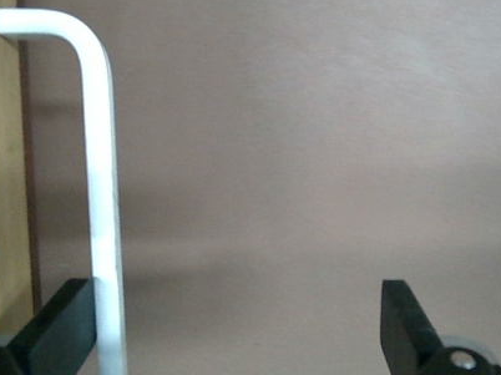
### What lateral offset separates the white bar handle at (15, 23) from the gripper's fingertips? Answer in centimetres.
6.4 to the left

